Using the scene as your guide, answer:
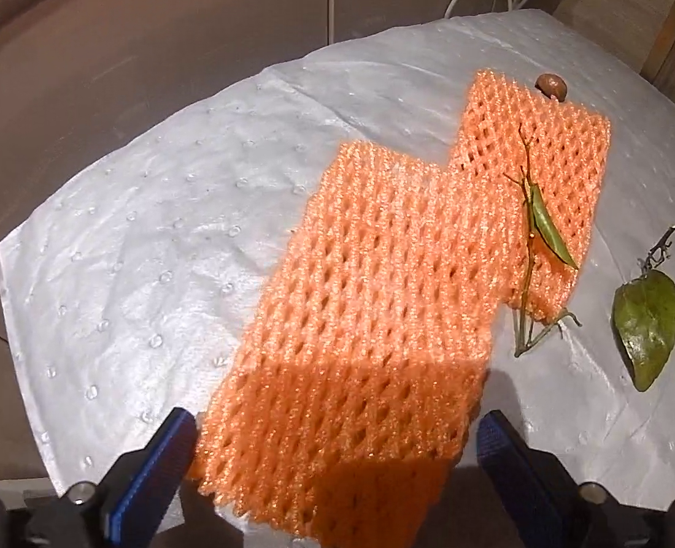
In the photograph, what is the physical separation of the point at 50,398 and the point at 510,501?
0.170m

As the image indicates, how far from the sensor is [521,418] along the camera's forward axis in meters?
0.116

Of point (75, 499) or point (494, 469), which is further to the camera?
point (494, 469)

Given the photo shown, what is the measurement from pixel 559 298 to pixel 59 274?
0.713 ft

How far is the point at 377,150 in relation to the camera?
12.3cm

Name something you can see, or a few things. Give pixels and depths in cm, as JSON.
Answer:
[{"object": "green leaf", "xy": [646, 317], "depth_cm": 12.0}, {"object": "brown nut", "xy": [551, 83], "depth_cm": 21.1}, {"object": "white dimpled mat", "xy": [127, 261], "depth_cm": 14.8}, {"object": "pod", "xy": [545, 219], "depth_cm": 12.5}]

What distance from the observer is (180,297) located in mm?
139

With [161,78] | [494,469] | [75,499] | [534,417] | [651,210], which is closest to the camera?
[75,499]

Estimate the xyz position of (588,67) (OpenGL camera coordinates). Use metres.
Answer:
(0.239, 0.209, -0.264)

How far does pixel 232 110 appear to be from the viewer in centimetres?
19.7

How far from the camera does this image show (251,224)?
15.6 cm

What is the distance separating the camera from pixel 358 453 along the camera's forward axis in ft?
0.325

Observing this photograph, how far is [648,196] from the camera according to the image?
6.97 inches

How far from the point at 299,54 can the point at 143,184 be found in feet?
0.753

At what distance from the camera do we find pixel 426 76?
0.215 meters

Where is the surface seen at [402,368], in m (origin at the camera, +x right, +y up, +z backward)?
(0.019, -0.028, -0.108)

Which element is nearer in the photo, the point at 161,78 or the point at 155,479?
the point at 155,479

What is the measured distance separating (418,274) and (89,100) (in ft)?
0.879
